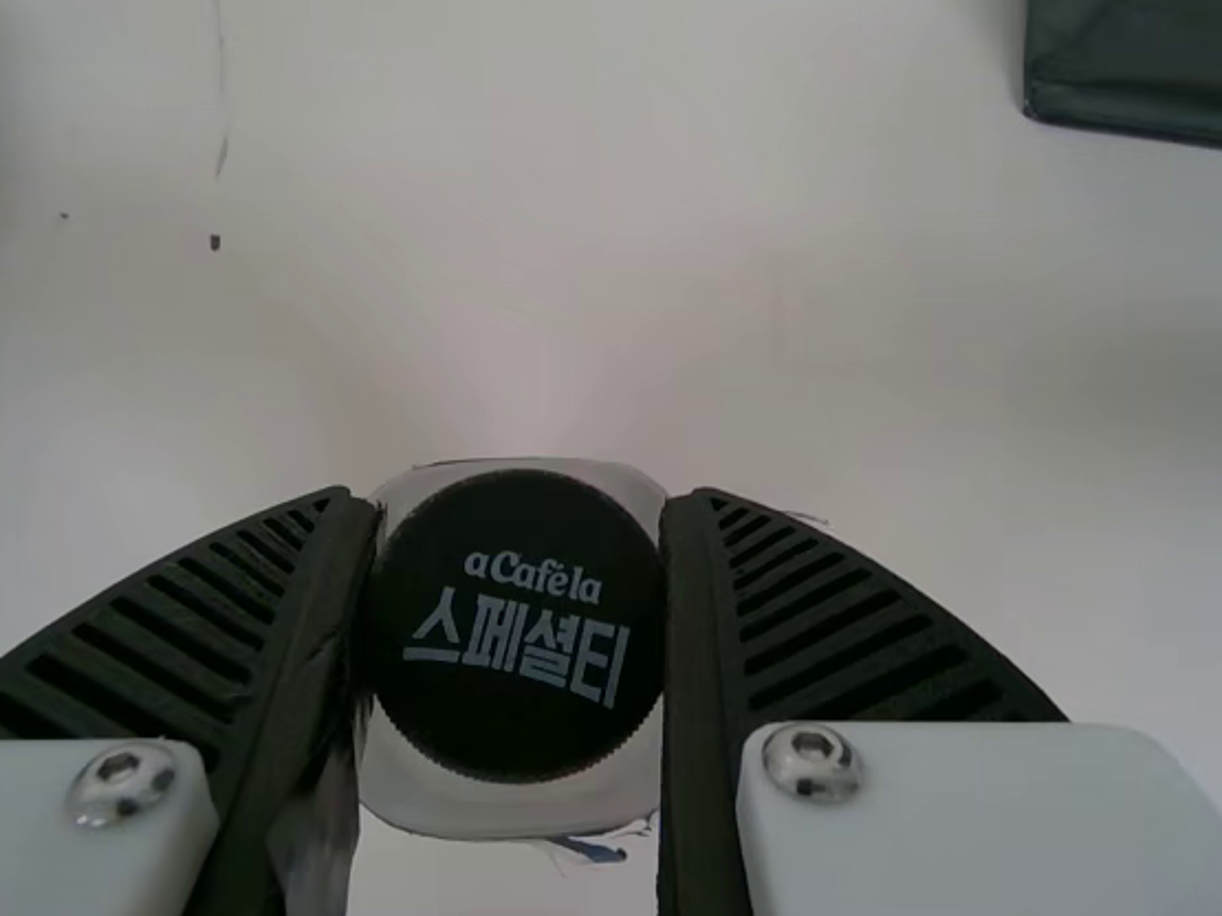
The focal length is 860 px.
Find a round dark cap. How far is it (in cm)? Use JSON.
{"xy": [514, 637], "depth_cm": 10.4}
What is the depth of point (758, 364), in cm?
35.9
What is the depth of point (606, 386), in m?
0.35
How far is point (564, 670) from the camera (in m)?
0.10
